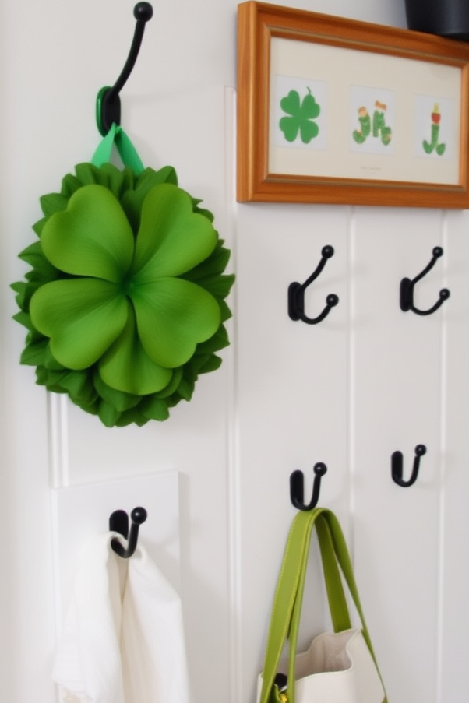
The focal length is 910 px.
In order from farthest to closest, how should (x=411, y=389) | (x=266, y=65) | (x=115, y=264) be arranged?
(x=411, y=389)
(x=266, y=65)
(x=115, y=264)

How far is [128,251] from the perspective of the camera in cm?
85

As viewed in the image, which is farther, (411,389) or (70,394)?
(411,389)

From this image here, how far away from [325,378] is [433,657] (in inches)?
18.2

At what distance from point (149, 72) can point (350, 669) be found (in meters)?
0.70

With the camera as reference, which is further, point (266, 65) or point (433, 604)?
point (433, 604)

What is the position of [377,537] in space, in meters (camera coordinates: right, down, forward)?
(0.19, 0.25, 1.20)

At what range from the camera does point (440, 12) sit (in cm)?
109

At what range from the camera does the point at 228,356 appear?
1.03m

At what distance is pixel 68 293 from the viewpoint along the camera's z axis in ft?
2.68

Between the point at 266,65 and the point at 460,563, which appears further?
the point at 460,563

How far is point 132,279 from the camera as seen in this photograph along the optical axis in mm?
872

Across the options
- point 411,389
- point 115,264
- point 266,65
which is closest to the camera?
point 115,264

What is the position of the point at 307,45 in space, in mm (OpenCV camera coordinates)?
(84, -351, 1043)

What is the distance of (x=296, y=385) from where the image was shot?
110cm

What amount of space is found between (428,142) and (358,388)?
33cm

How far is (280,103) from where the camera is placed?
3.38ft

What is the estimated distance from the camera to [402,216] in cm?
119

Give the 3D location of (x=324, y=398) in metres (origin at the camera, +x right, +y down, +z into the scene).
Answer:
(0.11, 0.06, 1.12)

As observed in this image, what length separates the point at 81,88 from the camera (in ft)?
2.96

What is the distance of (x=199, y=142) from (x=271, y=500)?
42 centimetres

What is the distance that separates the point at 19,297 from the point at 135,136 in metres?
0.23

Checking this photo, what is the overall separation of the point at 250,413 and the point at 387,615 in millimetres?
374
